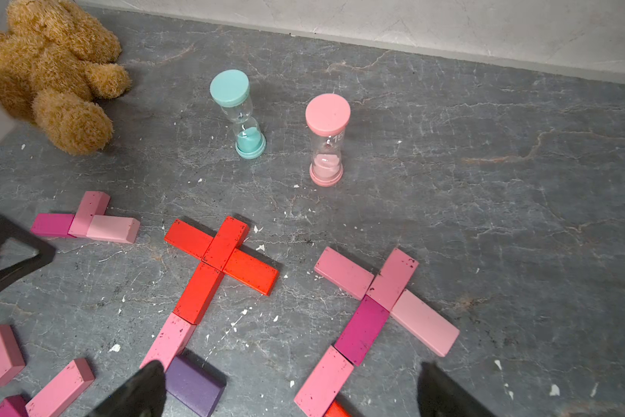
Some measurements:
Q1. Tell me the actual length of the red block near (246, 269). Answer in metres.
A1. Around 0.060 m, longest side.

